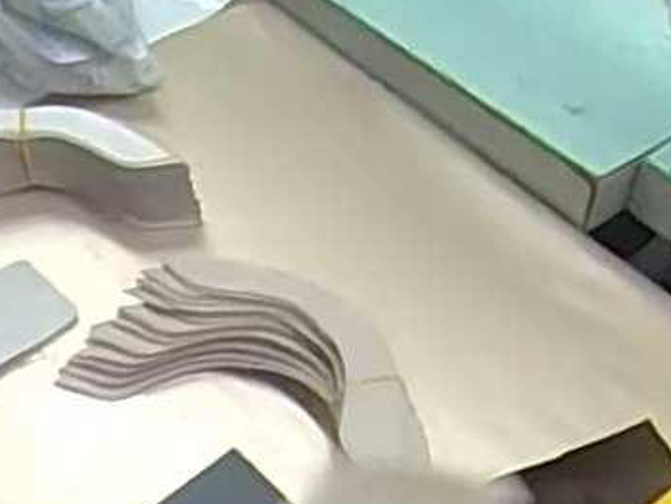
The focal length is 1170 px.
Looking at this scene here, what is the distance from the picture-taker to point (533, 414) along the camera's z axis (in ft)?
1.761

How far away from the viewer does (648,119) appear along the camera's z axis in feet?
2.136

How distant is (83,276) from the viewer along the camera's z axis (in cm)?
57.0

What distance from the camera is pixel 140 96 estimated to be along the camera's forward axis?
0.672 meters

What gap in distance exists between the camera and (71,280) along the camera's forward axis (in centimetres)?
56.6

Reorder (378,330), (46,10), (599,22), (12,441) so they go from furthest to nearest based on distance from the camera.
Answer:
(599,22) > (46,10) > (378,330) > (12,441)

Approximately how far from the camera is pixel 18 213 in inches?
23.80

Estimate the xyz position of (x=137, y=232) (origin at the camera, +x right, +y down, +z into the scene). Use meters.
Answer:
(-0.102, -0.010, 0.595)

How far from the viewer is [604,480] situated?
0.495 metres

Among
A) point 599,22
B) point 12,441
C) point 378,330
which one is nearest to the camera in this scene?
point 12,441

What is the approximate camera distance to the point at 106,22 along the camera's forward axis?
2.130ft

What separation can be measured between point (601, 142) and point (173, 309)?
0.258 meters

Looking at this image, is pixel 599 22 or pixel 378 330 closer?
pixel 378 330

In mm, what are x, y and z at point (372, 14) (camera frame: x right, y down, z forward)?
(23, -147, 735)

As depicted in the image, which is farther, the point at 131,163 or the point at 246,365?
the point at 131,163

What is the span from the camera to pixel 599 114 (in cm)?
66.0

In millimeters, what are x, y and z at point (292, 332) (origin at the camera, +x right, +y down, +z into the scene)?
(-20, 37, 531)

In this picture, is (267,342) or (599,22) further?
(599,22)

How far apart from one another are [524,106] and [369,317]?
0.166 metres

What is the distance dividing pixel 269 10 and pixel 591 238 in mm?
258

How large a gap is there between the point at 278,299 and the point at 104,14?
21.5cm

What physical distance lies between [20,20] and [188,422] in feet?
0.876

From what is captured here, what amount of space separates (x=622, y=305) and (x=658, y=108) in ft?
0.411
